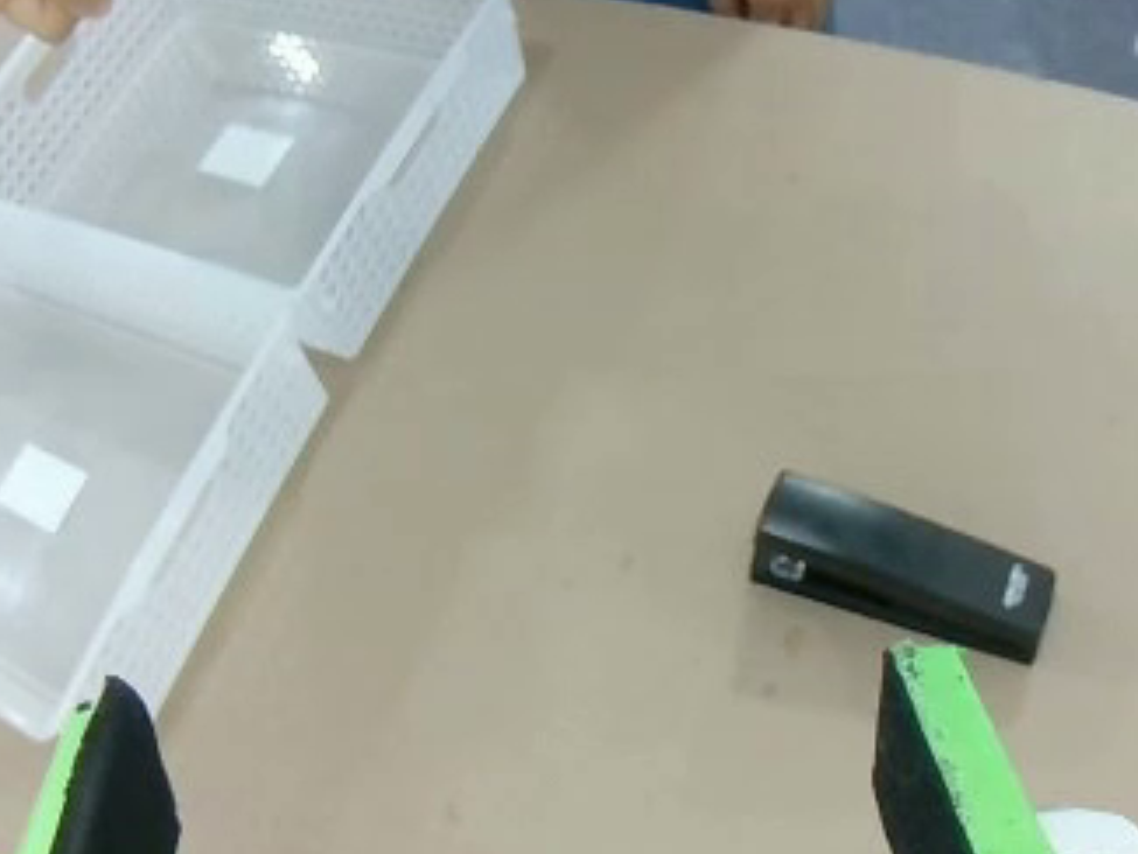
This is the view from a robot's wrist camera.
Q: The black stapler would fall on which page of a book spread, left or right, if the image is printed mirrored?
A: Left
Q: After a top-bottom mirror of this image, would the black stapler sit in the left or right half?
A: Right
